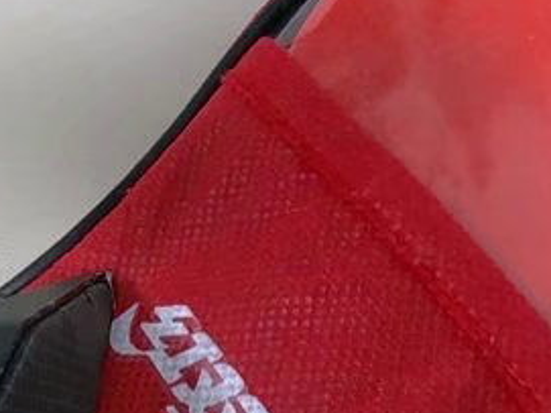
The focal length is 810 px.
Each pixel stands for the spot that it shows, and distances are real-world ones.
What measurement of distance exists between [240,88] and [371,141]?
23 millimetres

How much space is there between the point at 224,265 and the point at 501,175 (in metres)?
0.039

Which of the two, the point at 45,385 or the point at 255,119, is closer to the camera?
the point at 45,385

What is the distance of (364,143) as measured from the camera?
109 millimetres

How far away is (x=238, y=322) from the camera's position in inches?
3.99

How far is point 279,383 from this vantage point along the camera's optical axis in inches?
3.79

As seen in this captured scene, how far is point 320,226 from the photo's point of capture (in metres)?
0.108

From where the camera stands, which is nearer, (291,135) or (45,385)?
(45,385)

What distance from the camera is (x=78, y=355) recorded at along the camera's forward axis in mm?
89

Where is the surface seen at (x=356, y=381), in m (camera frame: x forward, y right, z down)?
(0.096, 0.010, 0.021)

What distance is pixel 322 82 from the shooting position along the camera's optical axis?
12.4 centimetres

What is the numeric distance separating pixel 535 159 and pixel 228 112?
0.044m

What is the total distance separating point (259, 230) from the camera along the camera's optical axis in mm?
109

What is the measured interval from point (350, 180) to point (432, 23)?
0.033m

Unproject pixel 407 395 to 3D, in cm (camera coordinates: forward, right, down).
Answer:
(9.5, 1.6, 2.3)

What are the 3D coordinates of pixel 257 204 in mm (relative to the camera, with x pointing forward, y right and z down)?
(110, -2, 0)

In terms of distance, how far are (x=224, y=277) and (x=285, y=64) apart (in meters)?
0.035

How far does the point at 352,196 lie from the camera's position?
10.7 centimetres

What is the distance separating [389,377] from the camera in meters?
0.096
